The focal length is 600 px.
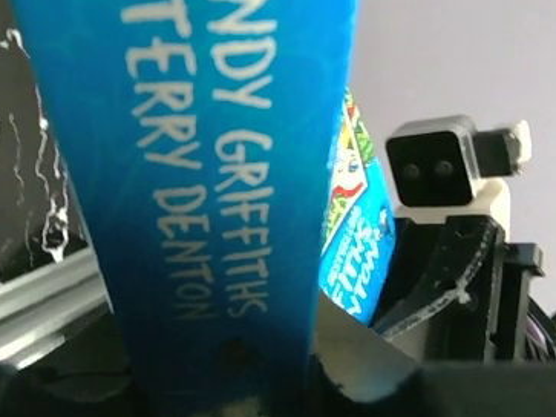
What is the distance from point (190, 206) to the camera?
61mm

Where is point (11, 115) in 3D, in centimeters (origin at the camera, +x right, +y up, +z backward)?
(-16.5, 5.7, -35.9)

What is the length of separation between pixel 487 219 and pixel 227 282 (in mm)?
216

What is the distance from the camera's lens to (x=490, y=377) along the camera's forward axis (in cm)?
3.5

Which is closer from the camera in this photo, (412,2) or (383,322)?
(383,322)

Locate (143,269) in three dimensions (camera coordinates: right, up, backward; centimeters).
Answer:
(-1.5, -0.7, -6.6)

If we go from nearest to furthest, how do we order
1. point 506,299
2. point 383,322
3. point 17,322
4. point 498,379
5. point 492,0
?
point 498,379 < point 383,322 < point 506,299 < point 17,322 < point 492,0

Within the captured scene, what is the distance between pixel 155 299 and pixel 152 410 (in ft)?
0.041

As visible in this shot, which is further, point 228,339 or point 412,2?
point 412,2

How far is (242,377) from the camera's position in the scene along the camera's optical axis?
0.083 meters

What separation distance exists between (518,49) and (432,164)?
15.79 inches

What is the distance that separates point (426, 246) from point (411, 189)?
1.59 inches

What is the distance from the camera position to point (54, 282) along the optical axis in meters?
0.427

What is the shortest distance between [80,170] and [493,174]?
27.3 cm

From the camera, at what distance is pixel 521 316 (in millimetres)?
264

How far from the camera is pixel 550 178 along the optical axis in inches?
25.73

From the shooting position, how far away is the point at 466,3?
25.11 inches

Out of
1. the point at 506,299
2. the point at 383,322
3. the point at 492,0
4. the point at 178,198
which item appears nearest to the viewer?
the point at 178,198

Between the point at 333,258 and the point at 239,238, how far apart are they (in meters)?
0.134

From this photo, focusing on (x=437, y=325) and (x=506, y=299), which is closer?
(x=437, y=325)

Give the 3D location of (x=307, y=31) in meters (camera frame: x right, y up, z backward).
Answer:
(0.002, 0.015, -0.050)

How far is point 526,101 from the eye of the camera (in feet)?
2.104

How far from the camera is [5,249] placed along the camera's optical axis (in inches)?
14.90
